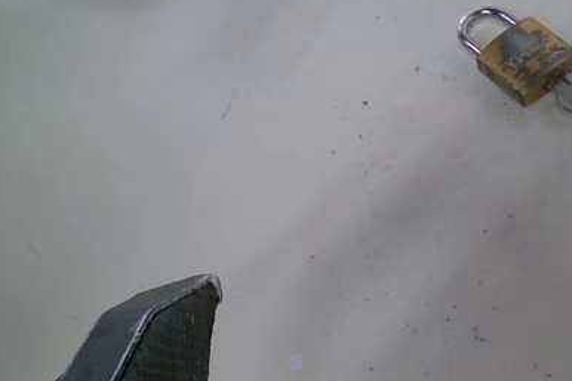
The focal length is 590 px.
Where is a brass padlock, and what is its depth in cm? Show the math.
Location: (526, 58)
Edge pixels: (506, 93), (552, 31)
Apparent size = √((552 − 506)² + (93 − 31)²) = 77 px
True size ≈ 2.4 cm
Depth = focal length × true size ÷ apparent size = 590 × 2.4 ÷ 77 = 18.4 cm
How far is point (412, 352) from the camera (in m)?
0.15
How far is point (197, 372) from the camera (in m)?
0.09
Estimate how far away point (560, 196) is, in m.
0.16
